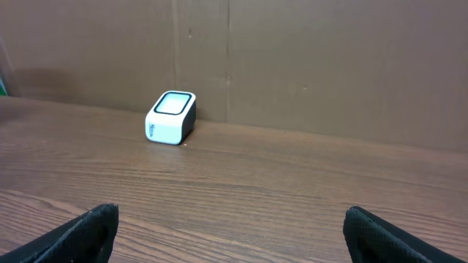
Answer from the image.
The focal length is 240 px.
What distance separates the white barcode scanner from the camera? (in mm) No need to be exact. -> 522mm
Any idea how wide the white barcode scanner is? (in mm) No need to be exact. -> 114mm
